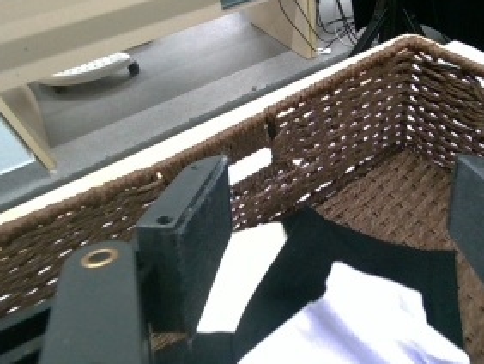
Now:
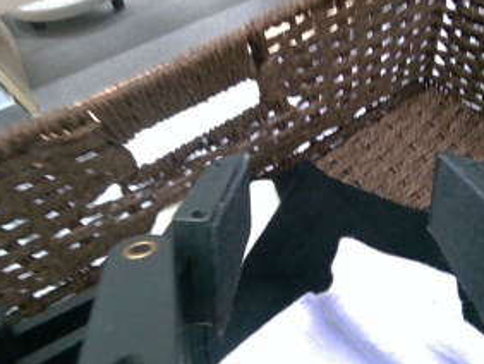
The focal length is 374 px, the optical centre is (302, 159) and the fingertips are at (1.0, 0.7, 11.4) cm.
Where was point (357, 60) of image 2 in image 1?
[345, 131]
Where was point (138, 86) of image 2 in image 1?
[190, 153]
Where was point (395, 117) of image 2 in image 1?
[377, 172]
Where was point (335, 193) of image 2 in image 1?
[329, 230]
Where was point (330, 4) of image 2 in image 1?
[323, 93]
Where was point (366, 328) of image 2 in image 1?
[355, 329]
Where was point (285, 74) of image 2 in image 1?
[291, 143]
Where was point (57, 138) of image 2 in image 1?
[135, 190]
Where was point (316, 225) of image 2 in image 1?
[314, 254]
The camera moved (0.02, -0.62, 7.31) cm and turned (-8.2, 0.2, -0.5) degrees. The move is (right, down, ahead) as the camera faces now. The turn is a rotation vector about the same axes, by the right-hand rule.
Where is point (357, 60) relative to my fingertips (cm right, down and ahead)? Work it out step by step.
Same point in image 1: (345, 131)
Lens distortion: small, but the parallax is too slight for a reliable depth
Estimated depth ≈ 24.2 cm
Right of the camera = (x − centre x) × depth / focal length = (357 − 302) × 24.2 / 374 = 3.6 cm
Down from the camera = (y − centre y) × depth / focal length = (60 − 159) × 24.2 / 374 = -6.4 cm
From the fingertips = (right, down, depth) − fingertips = (3.6, -6.4, 24.2) − (1.0, 0.7, 11.4) = (2.6, -7.1, 12.8) cm
Is that point where the fingertips would close? no
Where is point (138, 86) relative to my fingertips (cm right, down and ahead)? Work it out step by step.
Same point in image 1: (190, 153)
Lens distortion: small
Without the rotation = (190, 153) rotated by (8.2, -0.2, 0.5) degrees = (187, 98)
Parallax in x = 187 − 138 = 49 px
Pixels from centre = 187 − 302 = -115 px
Depth = (focal length × move right − pixels from centre × move ahead) / parallax = (374 × 0.02 − (-115) × 7.31) / 49 = (7.48 − (-840.65)) / 49 = 848.13 / 49 = 17.3 cm
Right of the camera = (x − centre x) × depth / focal length = (138 − 302) × 17.3 / 374 = -7.6 cm
Down from the camera = (y − centre y) × depth / focal length = (86 − 159) × 17.3 / 374 = -3.4 cm
From the fingertips = (right, down, depth) − fingertips = (-7.6, -3.4, 17.3) − (1.0, 0.7, 11.4) = (-8.6, -4.1, 5.9) cm
Is that point where the fingertips would close? no
